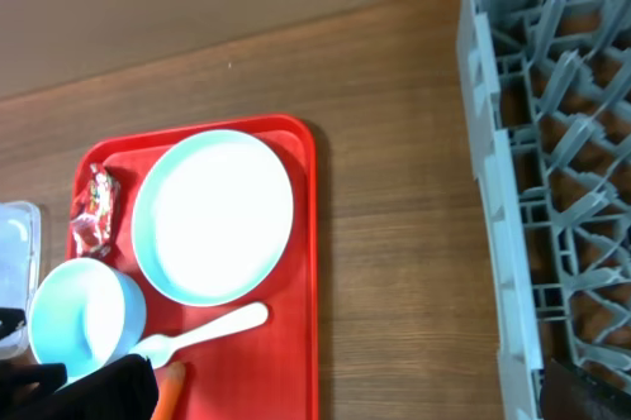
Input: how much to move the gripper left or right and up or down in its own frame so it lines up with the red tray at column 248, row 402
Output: It's 9.3 cm to the left and 24.6 cm down in the gripper's frame.
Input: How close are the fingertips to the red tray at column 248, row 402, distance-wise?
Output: About 34.0 cm from the red tray at column 248, row 402.
